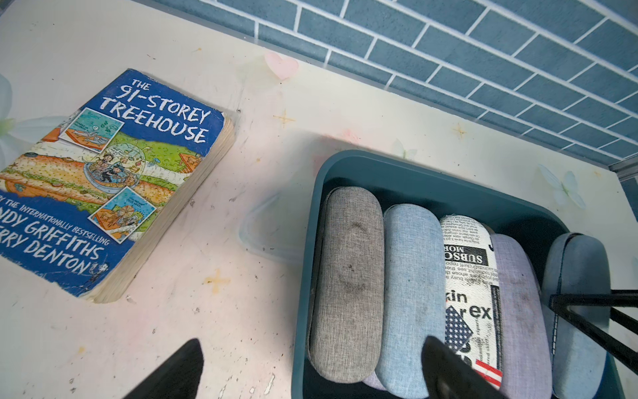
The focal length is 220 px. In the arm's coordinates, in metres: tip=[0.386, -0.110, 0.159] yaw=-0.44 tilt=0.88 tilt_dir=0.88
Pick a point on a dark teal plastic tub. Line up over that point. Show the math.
Dark teal plastic tub: pixel (399, 182)
Spot straight below the gripper: (269, 319)
Error right in the picture ≈ 0.137 m
Error up in the picture ≈ 0.139 m
Picture right, in the arm's axes = (cos(yaw), sin(yaw)) = (cos(-0.44), sin(-0.44)) = (0.905, -0.426)
Picture up, in the arm's axes = (-sin(yaw), cos(yaw)) = (0.426, 0.905)
Move = error right · picture right + error up · picture up = 0.137 · (0.905, -0.426) + 0.139 · (0.426, 0.905) = (0.183, 0.067) m
Target = tip + move = (0.386, -0.110) + (0.183, 0.067) = (0.569, -0.043) m
Length of the move = √(0.183² + 0.067²) = 0.195 m
Lined up before moving (within 0.02 m)? 0.195 ≥ 0.02, so no
